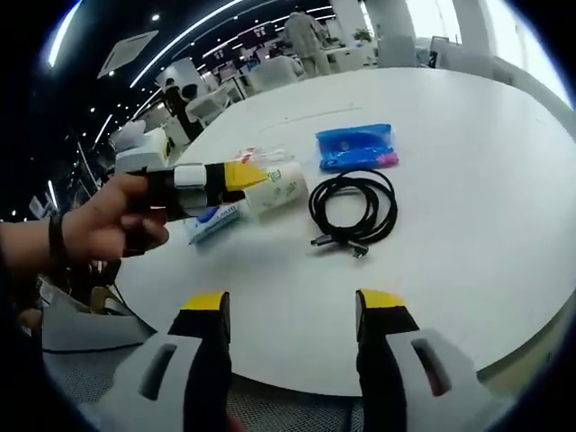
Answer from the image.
Input: Tell me the distance from the viewpoint to the surface at (313, 325). No need to be exact.
Output: It's 164 mm away.
Input: distance from camera to the surface at (153, 289)? No need to be exact.
Output: It's about 267 mm away.
Input: In this image, which is closer: the surface at (344, 292) or the surface at (164, 111)?
Output: The surface at (344, 292) is nearer.
Input: distance camera the surface at (212, 108)
No need to be exact.
Output: Around 2300 mm.
Input: Is the surface at (332, 334) more distant from the camera than 120 mm? True or false?
Output: True
Input: Let me know whether the surface at (392, 204) is farther from the camera than 400 mm. True or false?
Output: False
